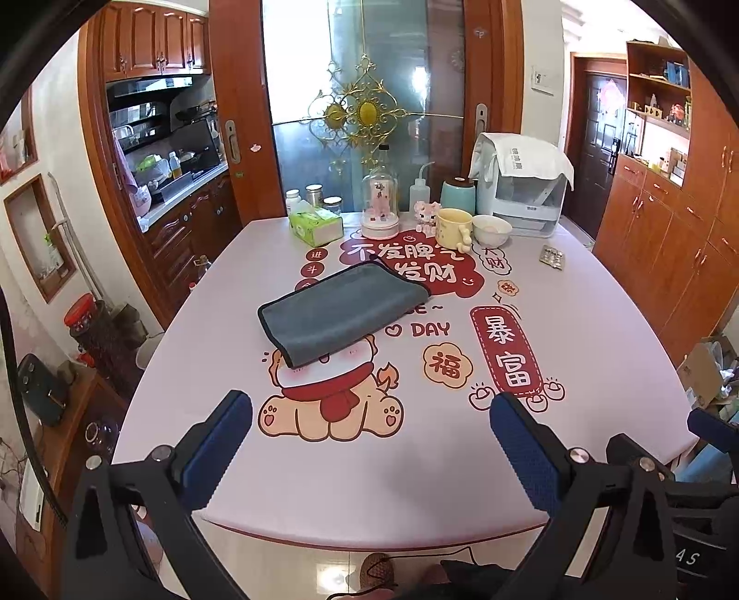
> Is point (159, 124) less than 0.89 meters out from the lens?
No
> Is point (157, 326) less than 0.55 meters out from the lens?
No
> Is point (388, 519) less than 0.2 meters out from the lens?
No
> Is point (128, 361) less than 0.59 meters out from the lens?
No
> Is point (309, 437) less than 0.6 meters out from the lens?
Yes
> Is point (408, 531) less than 0.5 meters out from the lens?
Yes
> What depth would a depth sensor at the camera report for point (607, 248), in m?
Around 1.705 meters
